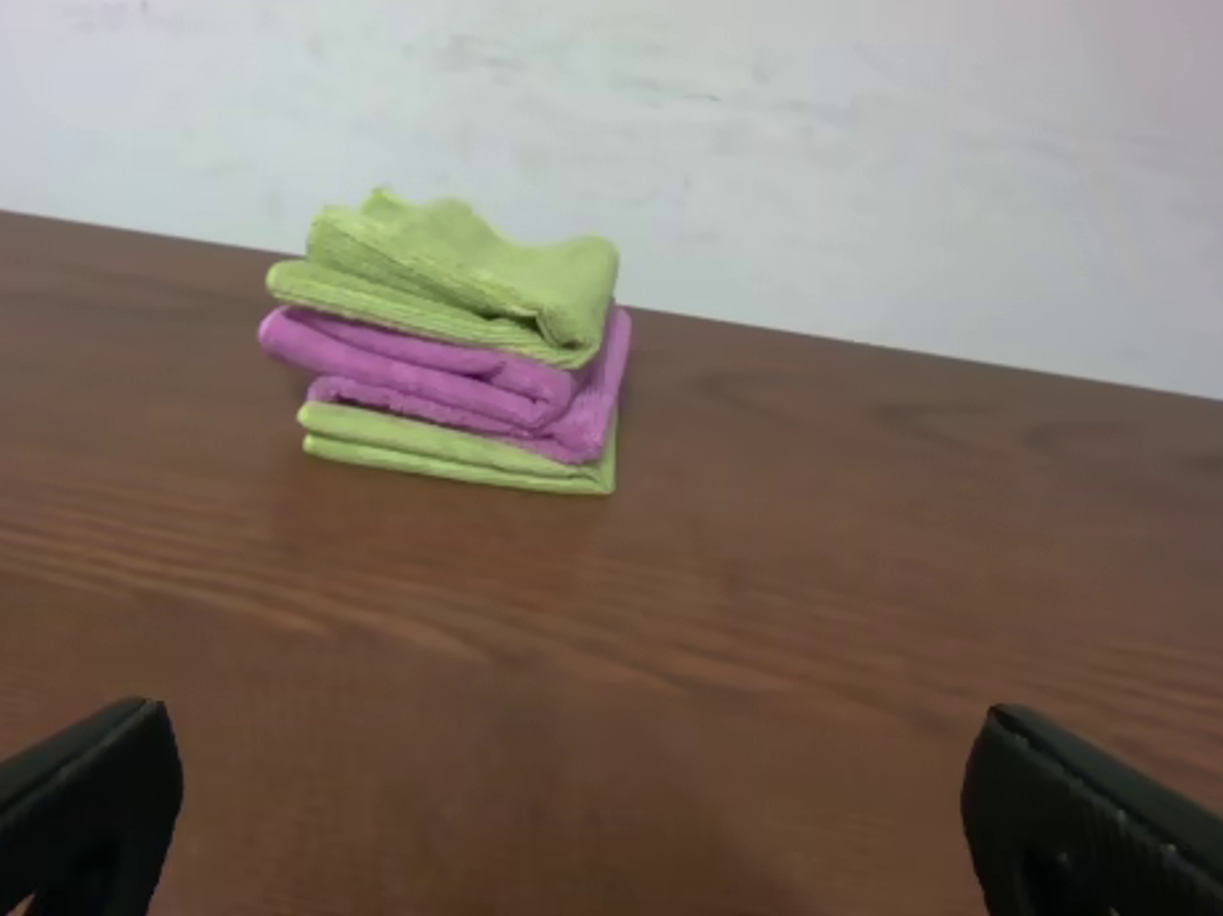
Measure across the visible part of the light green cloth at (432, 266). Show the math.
Physical size ≈ 14.1 cm
Opposite edges: (311, 236), (607, 310)
Size in pixels = sqrt((607 - 311)^2 + (310 - 236)^2) = 305 px
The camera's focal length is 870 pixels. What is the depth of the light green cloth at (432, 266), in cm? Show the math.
Depth = focal length * physical size / size in pixels = 870 * 14.1 / 305 = 40.2 cm
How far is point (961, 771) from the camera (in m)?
0.308
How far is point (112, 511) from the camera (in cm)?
37.3
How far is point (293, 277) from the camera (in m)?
0.395
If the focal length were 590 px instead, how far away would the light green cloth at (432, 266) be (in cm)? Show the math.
Depth = focal length * physical size / size in pixels = 590 * 14.1 / 305 = 27.3 cm
